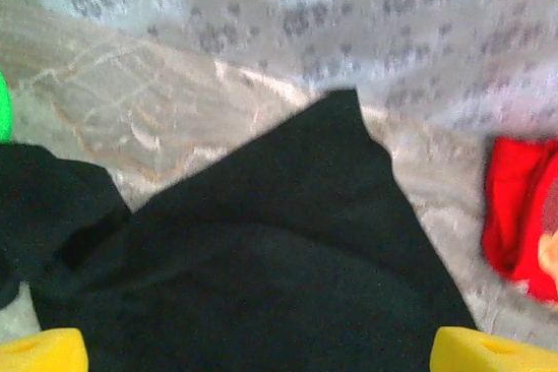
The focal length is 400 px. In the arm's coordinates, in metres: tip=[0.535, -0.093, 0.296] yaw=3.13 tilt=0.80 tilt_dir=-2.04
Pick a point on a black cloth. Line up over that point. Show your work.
Black cloth: at (268, 304)
Where the gripper would land: (125, 317)
Error right in the picture ≈ 0.130 m
Error up in the picture ≈ 0.011 m
Picture right, in the arm's axes = (cos(yaw), sin(yaw)) = (cos(3.13), sin(3.13)) = (-1.000, 0.012)
Picture up, in the arm's axes = (-sin(yaw), cos(yaw)) = (-0.012, -1.000)
Move = error right × picture right + error up × picture up = 0.130 × (-1.000, 0.012) + 0.011 × (-0.012, -1.000) = (-0.130, -0.009) m
New position = tip + move = (0.535, -0.093) + (-0.130, -0.009) = (0.405, -0.102) m
Distance to move = √((-0.130)² + (-0.009)²) = 0.130 m
Already lined up (within 0.02 m)? 0.130 ≥ 0.02, so no
